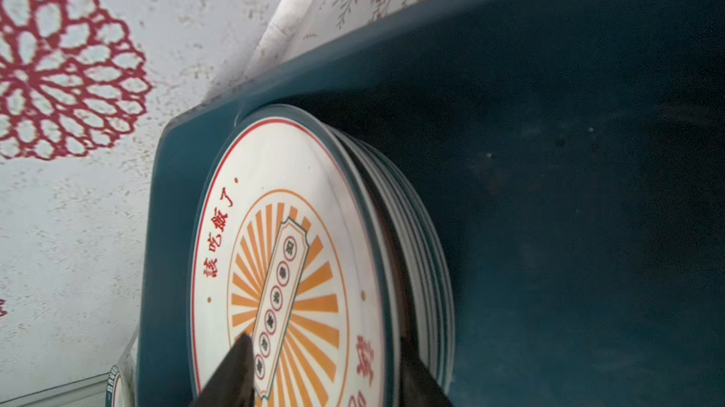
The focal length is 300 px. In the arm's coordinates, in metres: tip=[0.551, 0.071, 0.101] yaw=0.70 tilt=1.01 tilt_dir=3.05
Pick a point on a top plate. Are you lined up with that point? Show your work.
Top plate: at (291, 276)
Going straight down, the gripper lands at: (349, 343)
Gap right in the image ~ -0.044 m
Gap up in the image ~ 0.018 m
Image right, in the arm's axes = (cos(yaw), sin(yaw)) = (cos(0.70), sin(0.70)) = (0.765, 0.644)
Image up, in the arm's axes = (-sin(yaw), cos(yaw)) = (-0.644, 0.765)
Move = gap right * image right + gap up * image up = -0.044 * (0.765, 0.644) + 0.018 * (-0.644, 0.765) = (-0.045, -0.015) m
New position = tip + move = (0.551, 0.071) + (-0.045, -0.015) = (0.506, 0.056) m
Distance to move = sqrt((-0.045)**2 + (-0.015)**2) = 0.047 m
Lined up (within 0.02 m)? 0.047 >= 0.02, so no
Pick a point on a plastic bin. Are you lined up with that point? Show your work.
Plastic bin: at (575, 295)
Going straight down, the gripper lands at: (349, 343)
Gap right in the image ~ 0.053 m
Gap up in the image ~ 0.014 m
Image right, in the arm's axes = (cos(yaw), sin(yaw)) = (cos(0.70), sin(0.70)) = (0.765, 0.644)
Image up, in the arm's axes = (-sin(yaw), cos(yaw)) = (-0.644, 0.765)
Move = gap right * image right + gap up * image up = 0.053 * (0.765, 0.644) + 0.014 * (-0.644, 0.765) = (0.032, 0.045) m
New position = tip + move = (0.551, 0.071) + (0.032, 0.045) = (0.583, 0.116) m
Distance to move = sqrt(0.032**2 + 0.045**2) = 0.055 m
Lined up (within 0.02 m)? 0.055 >= 0.02, so no
